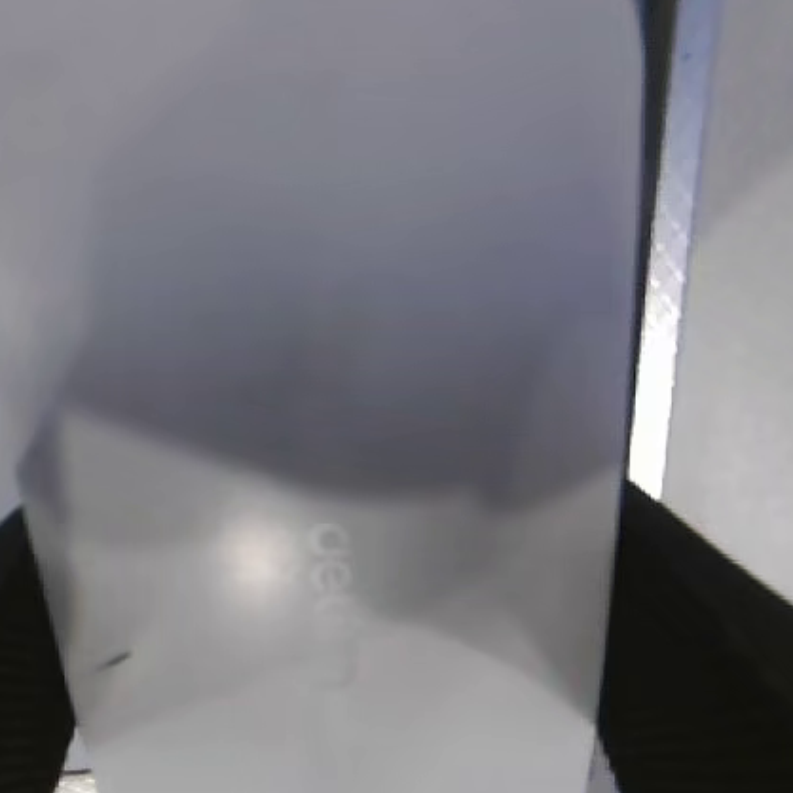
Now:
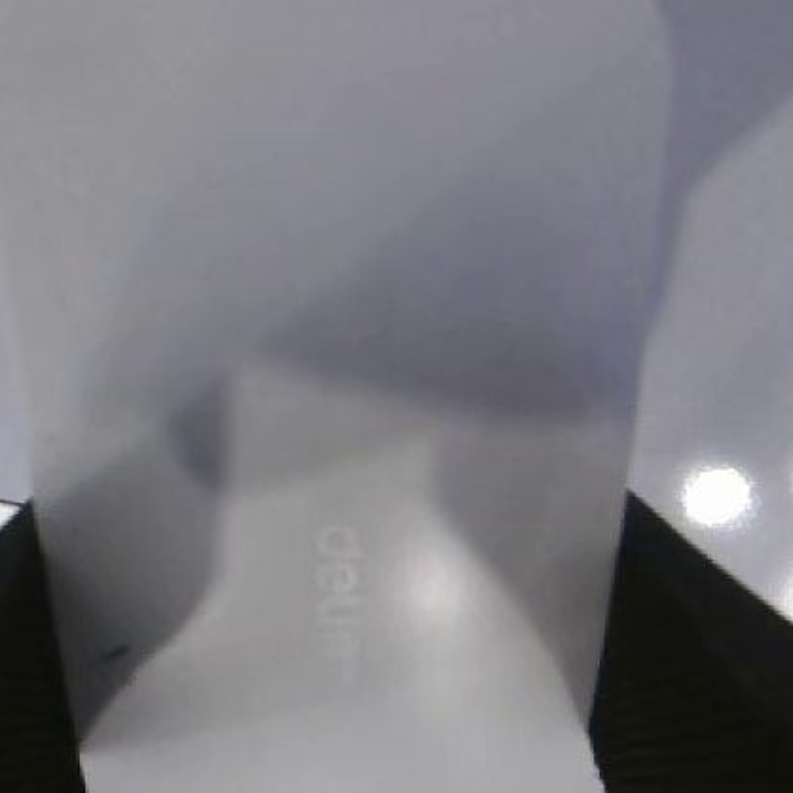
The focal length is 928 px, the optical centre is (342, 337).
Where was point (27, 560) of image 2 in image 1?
on the gripper
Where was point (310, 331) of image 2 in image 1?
out of view
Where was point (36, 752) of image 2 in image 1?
on the gripper
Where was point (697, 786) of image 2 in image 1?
on the gripper
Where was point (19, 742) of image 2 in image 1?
on the gripper
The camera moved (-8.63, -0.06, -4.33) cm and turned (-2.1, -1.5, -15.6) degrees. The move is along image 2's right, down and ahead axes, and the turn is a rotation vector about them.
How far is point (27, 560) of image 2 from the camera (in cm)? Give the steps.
Same point in image 1: it moves with the camera, so can't triangulate
Depth ≈ 9.5 cm
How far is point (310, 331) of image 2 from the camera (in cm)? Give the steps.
Same point in image 1: out of view, so can't triangulate
Depth ≈ 8.8 cm
